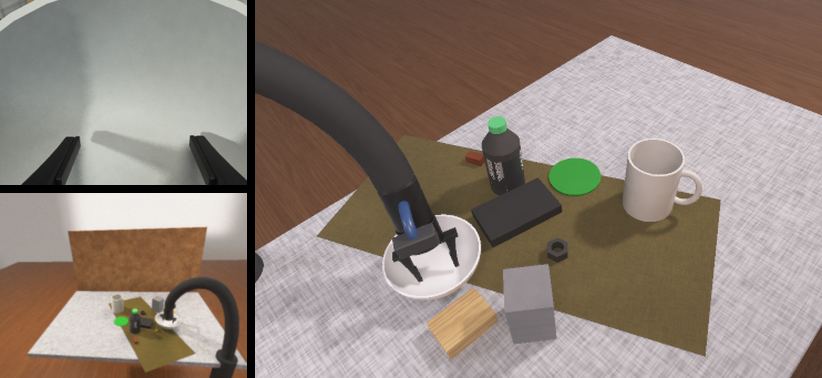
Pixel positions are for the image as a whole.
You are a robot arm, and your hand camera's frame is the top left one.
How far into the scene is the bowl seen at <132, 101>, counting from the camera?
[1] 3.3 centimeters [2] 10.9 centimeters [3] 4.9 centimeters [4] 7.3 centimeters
2

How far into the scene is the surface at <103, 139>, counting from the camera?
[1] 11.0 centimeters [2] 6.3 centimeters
1

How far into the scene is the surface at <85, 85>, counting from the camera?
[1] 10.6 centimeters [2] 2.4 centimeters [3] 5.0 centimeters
1

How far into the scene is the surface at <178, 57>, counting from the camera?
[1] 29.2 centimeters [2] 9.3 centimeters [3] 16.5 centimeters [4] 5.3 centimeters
2

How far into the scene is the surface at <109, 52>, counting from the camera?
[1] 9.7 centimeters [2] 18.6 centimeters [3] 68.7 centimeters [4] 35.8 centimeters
1

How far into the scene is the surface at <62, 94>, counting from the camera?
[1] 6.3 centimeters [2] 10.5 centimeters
2

